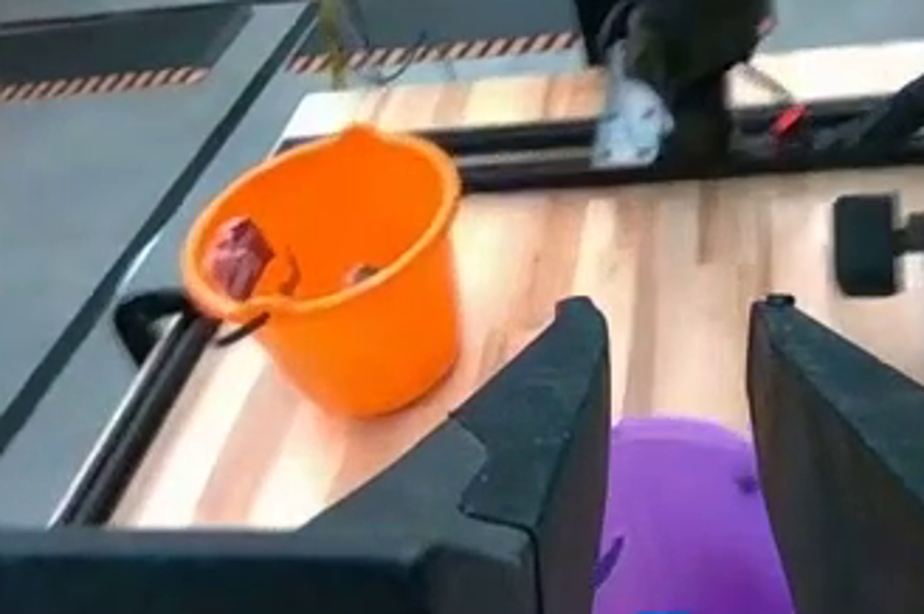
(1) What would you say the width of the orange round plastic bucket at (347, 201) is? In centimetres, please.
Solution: approx. 15.7 cm
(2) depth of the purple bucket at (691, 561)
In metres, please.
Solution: approx. 0.430 m
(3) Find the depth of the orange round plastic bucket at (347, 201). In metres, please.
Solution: approx. 0.632 m
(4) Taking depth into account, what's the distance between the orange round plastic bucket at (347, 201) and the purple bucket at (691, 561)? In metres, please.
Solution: approx. 0.339 m
